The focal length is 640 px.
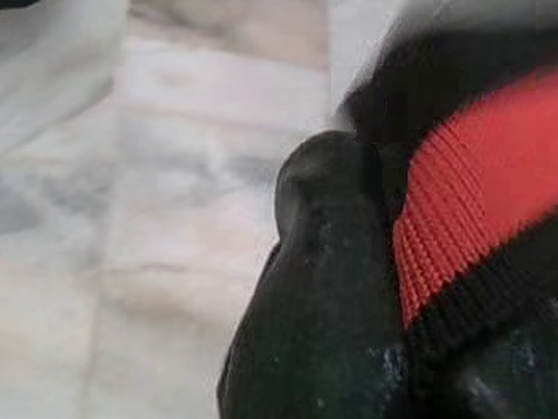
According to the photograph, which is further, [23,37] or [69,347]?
[23,37]

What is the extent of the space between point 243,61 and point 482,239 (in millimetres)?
883

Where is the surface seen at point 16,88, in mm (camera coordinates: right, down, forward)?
(-353, -163, 885)

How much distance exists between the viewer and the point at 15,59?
35.63 inches

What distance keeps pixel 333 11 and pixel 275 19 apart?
0.296 ft

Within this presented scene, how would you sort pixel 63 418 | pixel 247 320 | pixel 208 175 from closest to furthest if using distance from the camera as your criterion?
pixel 247 320 → pixel 63 418 → pixel 208 175

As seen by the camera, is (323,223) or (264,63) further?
(264,63)

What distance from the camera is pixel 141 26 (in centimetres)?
93.7

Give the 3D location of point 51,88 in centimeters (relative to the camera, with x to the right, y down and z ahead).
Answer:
(-30.7, -16.4, 88.7)

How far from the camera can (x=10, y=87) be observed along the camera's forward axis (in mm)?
886

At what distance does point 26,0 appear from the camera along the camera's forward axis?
77.8 cm

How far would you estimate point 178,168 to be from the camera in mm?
846

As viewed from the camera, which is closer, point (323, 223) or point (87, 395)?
point (323, 223)

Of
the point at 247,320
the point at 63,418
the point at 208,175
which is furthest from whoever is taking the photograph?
the point at 208,175

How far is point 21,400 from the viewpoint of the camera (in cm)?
73.2

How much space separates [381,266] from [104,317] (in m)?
0.75

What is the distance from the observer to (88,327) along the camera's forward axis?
0.77 metres

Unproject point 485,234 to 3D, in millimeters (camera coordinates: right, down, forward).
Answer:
(20, 3, 62)

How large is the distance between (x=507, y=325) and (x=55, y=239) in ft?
2.64

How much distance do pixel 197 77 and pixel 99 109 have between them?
138 millimetres

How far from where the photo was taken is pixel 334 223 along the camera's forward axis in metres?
0.07

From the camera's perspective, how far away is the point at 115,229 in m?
0.81

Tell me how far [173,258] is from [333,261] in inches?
29.65
